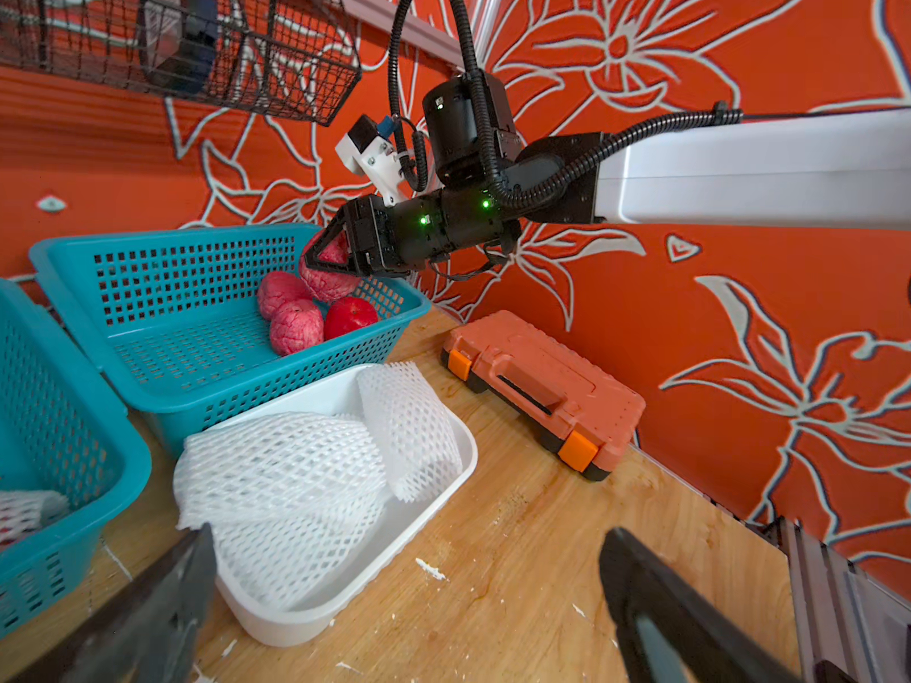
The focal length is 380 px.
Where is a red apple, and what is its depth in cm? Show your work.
Location: (353, 314)
Endpoints: (324, 322), (372, 305)
Span in pixels = √((372 − 324)² + (322 − 305)²) = 51 px
Actual span ≈ 6.8 cm
Distance = focal length × actual span ÷ span in pixels = 380 × 6.8 ÷ 51 = 50.7 cm
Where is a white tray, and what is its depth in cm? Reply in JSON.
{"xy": [330, 396], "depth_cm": 39.6}
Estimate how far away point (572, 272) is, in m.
0.659
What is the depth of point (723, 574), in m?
0.423
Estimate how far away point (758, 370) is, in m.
0.526
